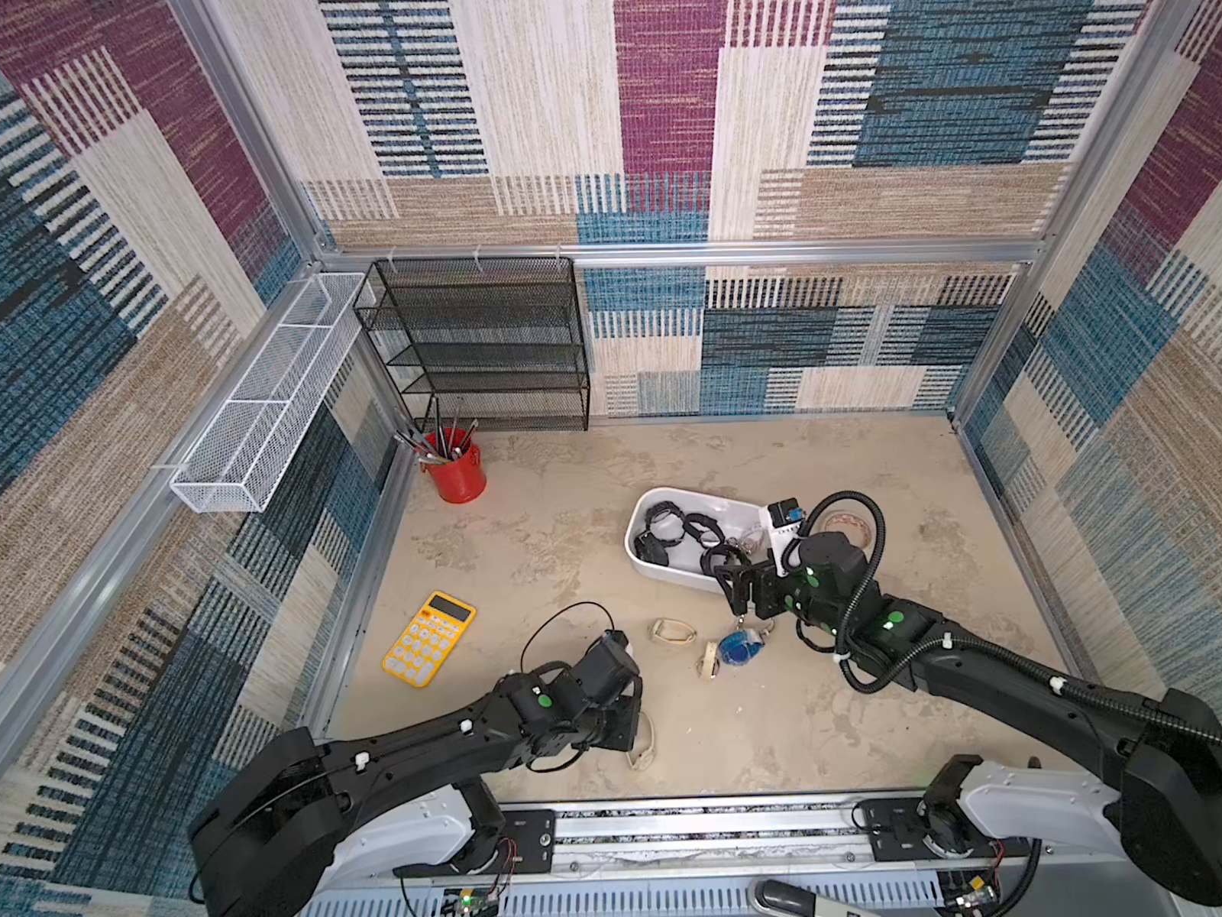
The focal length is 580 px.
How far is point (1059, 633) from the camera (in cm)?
97.5
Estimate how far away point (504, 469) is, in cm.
116.5
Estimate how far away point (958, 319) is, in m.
1.09
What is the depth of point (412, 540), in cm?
105.2
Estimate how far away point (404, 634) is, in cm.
92.9
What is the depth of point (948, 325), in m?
1.10
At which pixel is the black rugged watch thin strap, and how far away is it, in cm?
(665, 521), 106.8 cm
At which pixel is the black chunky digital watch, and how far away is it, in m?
(648, 549), 0.962 m
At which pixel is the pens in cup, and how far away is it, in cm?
(437, 448), 106.8 cm
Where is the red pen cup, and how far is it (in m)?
(462, 480), 1.103 m
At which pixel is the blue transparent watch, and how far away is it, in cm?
(738, 647), 85.4 cm
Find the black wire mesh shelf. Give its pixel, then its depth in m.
(487, 342), 1.121 m
